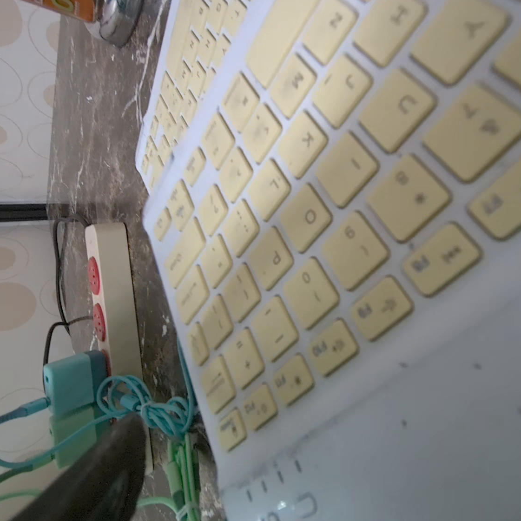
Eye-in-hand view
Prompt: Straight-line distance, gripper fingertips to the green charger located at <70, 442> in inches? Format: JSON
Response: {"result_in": 11.2}

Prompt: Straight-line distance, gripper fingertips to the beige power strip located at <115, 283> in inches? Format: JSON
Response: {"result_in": 10.7}

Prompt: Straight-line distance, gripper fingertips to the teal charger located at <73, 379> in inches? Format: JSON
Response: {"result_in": 10.7}

